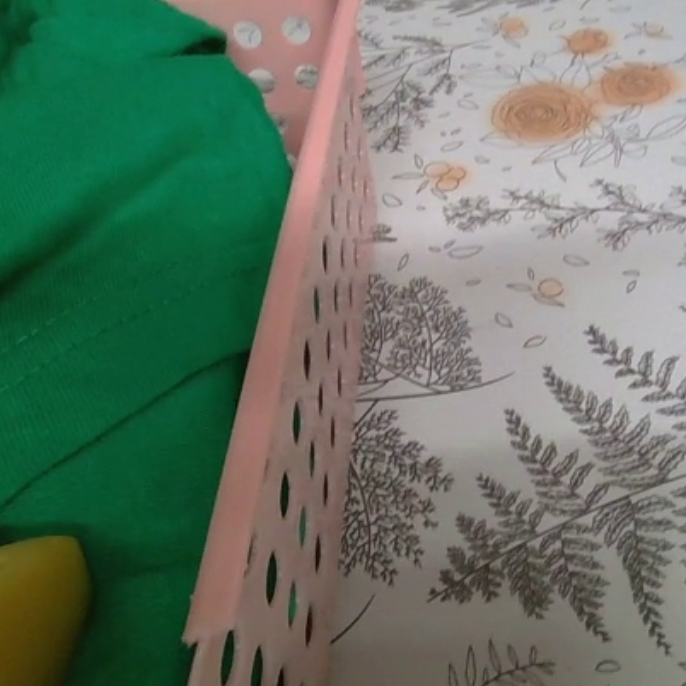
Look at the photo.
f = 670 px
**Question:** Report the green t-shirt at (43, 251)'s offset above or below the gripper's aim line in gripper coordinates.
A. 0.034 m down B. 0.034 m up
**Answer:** B

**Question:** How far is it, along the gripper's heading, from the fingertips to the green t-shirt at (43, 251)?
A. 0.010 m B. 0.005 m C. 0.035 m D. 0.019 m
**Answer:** C

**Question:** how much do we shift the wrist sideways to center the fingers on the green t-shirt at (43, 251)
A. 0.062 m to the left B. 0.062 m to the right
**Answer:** A

